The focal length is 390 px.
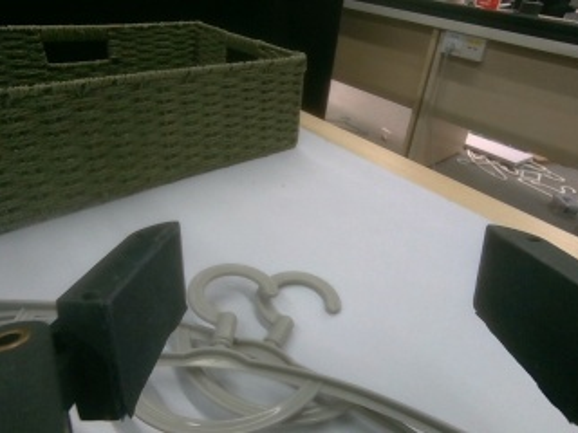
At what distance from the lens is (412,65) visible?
177.1 centimetres

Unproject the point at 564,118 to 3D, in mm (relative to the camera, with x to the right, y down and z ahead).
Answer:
(1000, -358, 1405)

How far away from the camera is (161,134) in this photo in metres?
0.397

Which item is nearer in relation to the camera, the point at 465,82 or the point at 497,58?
the point at 497,58

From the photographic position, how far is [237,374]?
24.5 cm

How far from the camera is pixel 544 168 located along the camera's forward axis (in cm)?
220.7

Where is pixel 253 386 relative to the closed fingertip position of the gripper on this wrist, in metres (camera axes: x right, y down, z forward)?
(-0.032, 0.096, 0.127)

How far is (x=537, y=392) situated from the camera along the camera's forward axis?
0.816ft

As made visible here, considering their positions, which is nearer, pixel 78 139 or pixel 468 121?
pixel 78 139

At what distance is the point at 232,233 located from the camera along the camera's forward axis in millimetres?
366

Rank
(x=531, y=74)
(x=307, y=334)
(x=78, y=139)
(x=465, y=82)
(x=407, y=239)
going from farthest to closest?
(x=465, y=82) > (x=531, y=74) > (x=407, y=239) > (x=78, y=139) > (x=307, y=334)

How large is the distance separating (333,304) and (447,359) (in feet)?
0.285

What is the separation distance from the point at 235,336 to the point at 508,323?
0.688 feet

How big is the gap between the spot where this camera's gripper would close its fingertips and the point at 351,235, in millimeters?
272

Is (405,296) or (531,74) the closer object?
(405,296)

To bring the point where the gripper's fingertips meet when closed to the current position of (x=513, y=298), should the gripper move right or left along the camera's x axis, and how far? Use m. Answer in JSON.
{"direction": "right", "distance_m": 0.040}

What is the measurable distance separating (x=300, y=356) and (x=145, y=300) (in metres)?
0.202

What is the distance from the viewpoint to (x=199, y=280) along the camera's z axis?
0.985 feet

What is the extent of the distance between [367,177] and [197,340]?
0.304 metres

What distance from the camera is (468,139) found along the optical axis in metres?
2.308

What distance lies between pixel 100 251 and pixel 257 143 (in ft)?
0.769

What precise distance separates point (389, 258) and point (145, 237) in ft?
0.966

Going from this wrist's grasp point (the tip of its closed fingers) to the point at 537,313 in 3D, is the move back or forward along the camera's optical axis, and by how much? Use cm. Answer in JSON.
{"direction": "back", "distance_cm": 3.3}

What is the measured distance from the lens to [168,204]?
39.6cm

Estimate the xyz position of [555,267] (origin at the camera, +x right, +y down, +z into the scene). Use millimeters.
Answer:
(52, 10, 76)

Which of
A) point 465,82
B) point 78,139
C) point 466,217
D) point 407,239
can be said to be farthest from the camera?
point 465,82

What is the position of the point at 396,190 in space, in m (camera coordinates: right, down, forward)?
(0.127, -0.031, 0.462)
